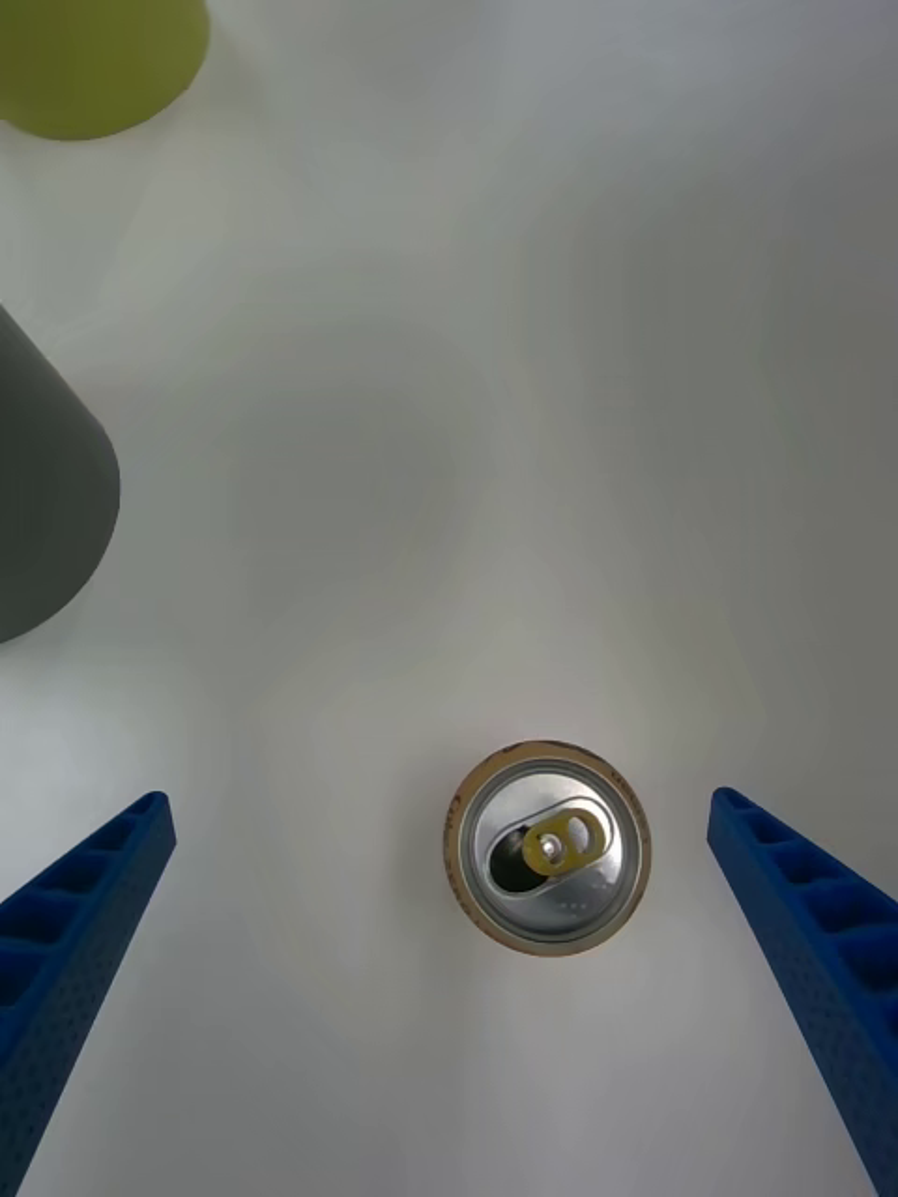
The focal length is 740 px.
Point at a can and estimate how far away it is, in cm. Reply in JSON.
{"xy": [534, 846], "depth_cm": 22.0}
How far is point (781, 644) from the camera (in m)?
0.35
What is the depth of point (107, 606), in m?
0.39
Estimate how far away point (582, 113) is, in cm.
44.9
